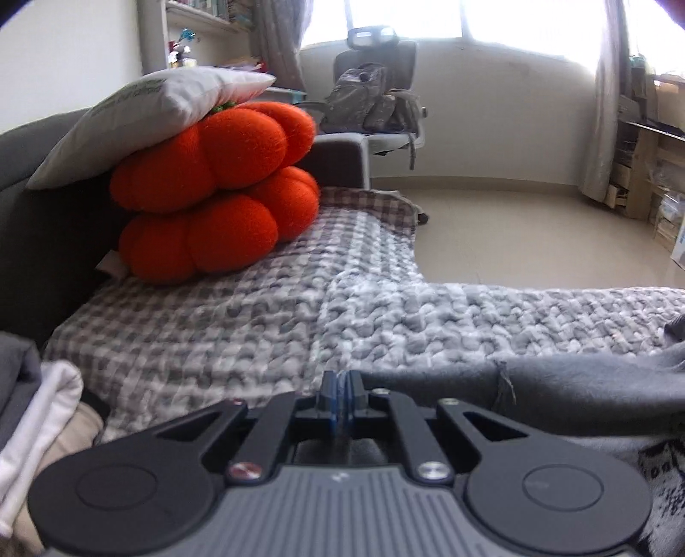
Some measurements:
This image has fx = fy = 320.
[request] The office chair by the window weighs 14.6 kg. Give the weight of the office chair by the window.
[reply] 14.6 kg
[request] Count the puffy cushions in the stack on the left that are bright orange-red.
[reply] Two cushions
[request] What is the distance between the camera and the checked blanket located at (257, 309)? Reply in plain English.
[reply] Estimated at 35 cm.
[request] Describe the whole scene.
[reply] A room is seen over a black gripper, with a grey and white textured cover spread across a large surface in front. Puffy orange-red cushions with a white pillow on top are stacked on the left, and folded cloth lies at the lower left. Behind them, an office chair holding a backpack stands on a pale floor near bright windows with curtains.
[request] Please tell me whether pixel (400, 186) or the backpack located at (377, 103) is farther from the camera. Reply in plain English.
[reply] It would be pixel (400, 186).
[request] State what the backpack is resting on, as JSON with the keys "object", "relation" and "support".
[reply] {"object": "backpack", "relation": "on", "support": "office chair"}
